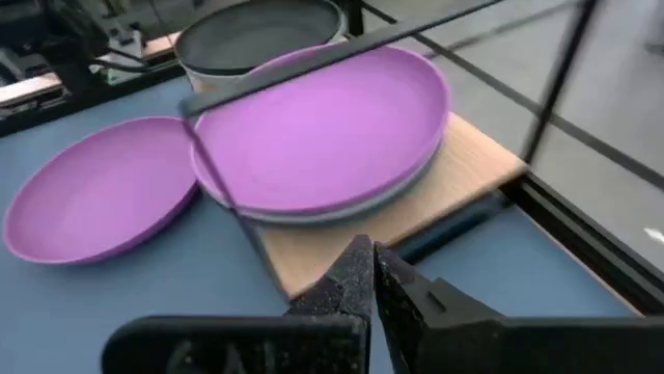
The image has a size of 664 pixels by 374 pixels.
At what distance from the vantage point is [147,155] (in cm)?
38.0

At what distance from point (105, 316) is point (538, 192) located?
356mm

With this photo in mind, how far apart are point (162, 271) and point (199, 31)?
0.967 feet

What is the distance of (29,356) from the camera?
24.8cm

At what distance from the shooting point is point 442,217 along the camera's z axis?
23.9 cm

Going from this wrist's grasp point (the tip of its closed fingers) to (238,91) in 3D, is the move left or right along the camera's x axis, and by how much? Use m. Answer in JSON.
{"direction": "left", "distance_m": 0.043}

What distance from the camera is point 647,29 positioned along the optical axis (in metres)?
1.897

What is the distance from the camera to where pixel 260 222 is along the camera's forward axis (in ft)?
0.716

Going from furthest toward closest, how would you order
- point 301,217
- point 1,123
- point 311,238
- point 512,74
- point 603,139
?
point 512,74 > point 603,139 > point 1,123 > point 311,238 > point 301,217

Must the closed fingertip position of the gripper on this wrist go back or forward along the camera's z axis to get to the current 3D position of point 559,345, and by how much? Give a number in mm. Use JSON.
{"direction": "back", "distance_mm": 73}

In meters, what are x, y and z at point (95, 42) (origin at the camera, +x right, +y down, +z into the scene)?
(-0.333, -0.207, 0.467)

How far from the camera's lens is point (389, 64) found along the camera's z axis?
11.35 inches

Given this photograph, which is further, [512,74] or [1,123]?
[512,74]

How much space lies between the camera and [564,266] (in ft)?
0.783

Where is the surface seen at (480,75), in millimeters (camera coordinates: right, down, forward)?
(804, -627, 1831)

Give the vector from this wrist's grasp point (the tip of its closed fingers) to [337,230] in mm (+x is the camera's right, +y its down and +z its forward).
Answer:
(-8, 9, 120)

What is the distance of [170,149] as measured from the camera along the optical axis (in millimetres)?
378

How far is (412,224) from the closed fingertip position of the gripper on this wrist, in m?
0.127

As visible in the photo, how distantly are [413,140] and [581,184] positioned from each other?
1.358m

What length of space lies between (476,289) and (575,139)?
5.018ft

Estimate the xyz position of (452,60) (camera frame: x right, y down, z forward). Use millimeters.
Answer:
(700, -760, 1970)

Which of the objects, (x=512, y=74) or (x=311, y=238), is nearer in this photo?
(x=311, y=238)

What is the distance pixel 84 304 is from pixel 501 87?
1.909m

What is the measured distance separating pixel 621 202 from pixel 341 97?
1362 mm

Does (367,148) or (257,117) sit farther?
(257,117)

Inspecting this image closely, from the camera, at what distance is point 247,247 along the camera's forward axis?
0.287 metres

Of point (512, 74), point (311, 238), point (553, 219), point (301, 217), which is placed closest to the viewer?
point (301, 217)
